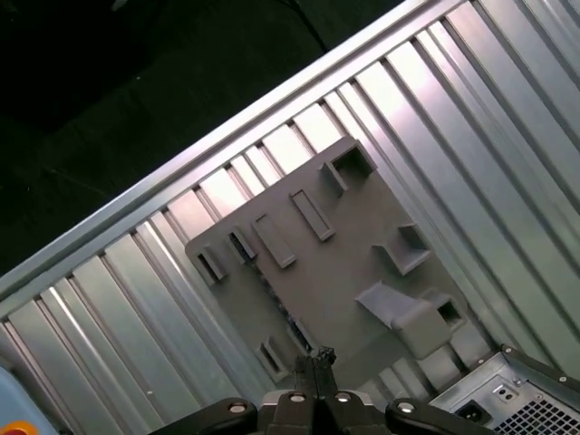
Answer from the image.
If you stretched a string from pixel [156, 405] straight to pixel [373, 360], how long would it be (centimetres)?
approx. 22.5 cm

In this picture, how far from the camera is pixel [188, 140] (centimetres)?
approx. 119.0 cm

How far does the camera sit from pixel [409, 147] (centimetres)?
approx. 37.3 cm

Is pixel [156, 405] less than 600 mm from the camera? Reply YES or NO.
YES

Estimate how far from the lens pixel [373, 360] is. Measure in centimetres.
approx. 36.1 cm

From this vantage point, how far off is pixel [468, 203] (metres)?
approx. 0.371 m

